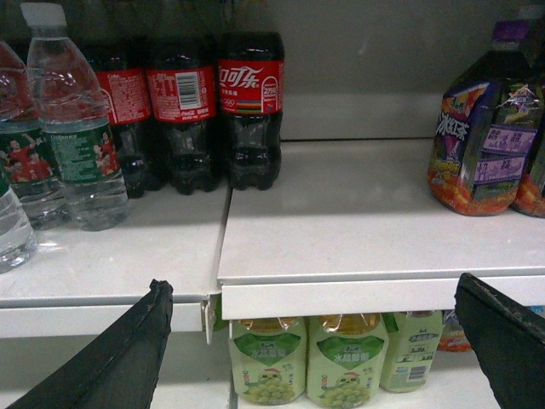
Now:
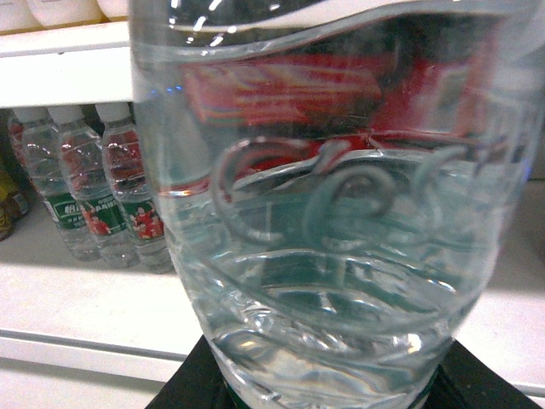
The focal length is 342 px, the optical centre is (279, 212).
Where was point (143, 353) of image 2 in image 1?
[21, 306]
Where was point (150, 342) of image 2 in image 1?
[30, 292]
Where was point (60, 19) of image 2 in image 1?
out of view
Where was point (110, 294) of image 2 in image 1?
out of view
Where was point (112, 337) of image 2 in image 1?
out of view
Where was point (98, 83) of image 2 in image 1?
out of view
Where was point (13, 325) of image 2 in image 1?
out of view
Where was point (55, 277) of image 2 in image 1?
out of view
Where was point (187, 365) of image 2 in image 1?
on the gripper
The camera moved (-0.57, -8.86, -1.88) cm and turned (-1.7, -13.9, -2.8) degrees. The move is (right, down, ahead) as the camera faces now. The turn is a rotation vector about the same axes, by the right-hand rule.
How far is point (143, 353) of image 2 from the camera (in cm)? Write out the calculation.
Same point in image 1: (21, 306)
Lens distortion: small
With the camera's turn undone = (21, 306) rotated by (1.7, 13.9, 2.8) degrees = (131, 274)
Disparity in y = 274 - 353 = -79 px
Pixels from centre = 274 - 212 = 62 px
Depth = (focal length * move down - pixels from centre * move ahead) / disparity = (342 * (-8.86) - 62 * (-1.88)) / (-79) = (-3030.12 - (-116.56)) / (-79) = -2913.56 / (-79) = 36.9 cm
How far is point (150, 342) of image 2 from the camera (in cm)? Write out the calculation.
Same point in image 1: (30, 292)
Lens distortion: small
With the camera's turn undone = (30, 292) rotated by (1.7, 13.9, 2.8) degrees = (138, 263)
Disparity in y = 263 - 342 = -79 px
Pixels from centre = 263 - 212 = 51 px
Depth = (focal length * move down - pixels from centre * move ahead) / disparity = (342 * (-8.86) - 51 * (-1.88)) / (-79) = (-3030.12 - (-95.88)) / (-79) = -2934.24 / (-79) = 37.1 cm
